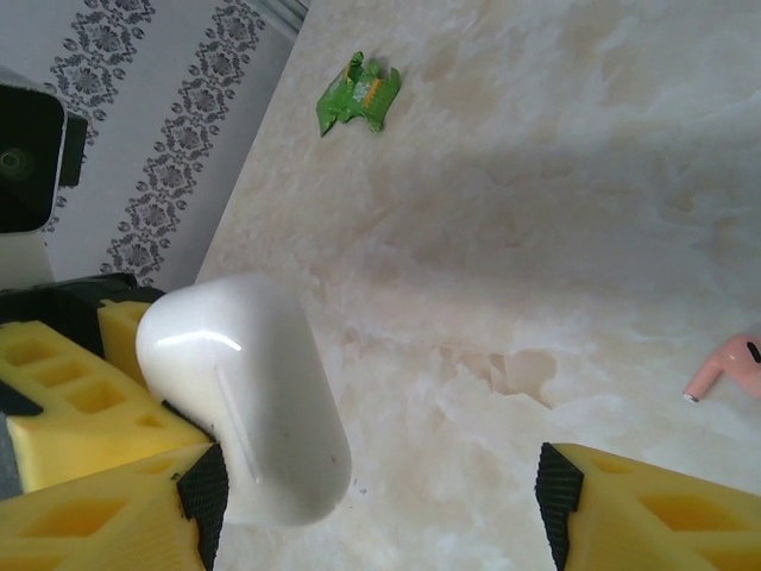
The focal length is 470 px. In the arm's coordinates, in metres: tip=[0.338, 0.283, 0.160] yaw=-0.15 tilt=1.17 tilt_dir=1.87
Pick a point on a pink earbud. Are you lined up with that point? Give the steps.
Pink earbud: pixel (739, 357)
Spot straight below the gripper: (648, 512)
Error right in the image ≈ 0.050 m
Error up in the image ≈ 0.047 m
Image right, in the arm's axes = (cos(yaw), sin(yaw)) = (cos(-0.15), sin(-0.15)) = (0.989, -0.149)
Image up, in the arm's axes = (-sin(yaw), cos(yaw)) = (0.149, 0.989)
Move = error right × image right + error up × image up = 0.050 × (0.989, -0.149) + 0.047 × (0.149, 0.989) = (0.056, 0.039) m
Goal = tip + move = (0.338, 0.283) + (0.056, 0.039) = (0.394, 0.322) m
Length of the move = √(0.056² + 0.039²) = 0.068 m
Lined up (within 0.02 m)? 0.068 ≥ 0.02, so no
